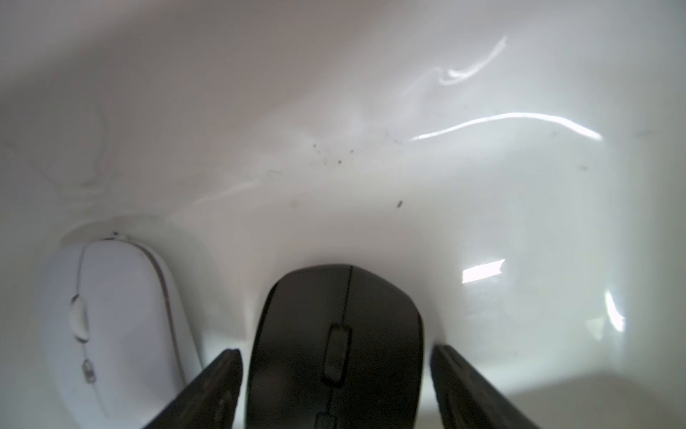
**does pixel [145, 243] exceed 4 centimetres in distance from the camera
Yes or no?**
Yes.

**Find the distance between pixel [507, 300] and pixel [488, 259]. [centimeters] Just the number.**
1.7

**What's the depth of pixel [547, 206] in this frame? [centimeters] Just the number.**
7.4

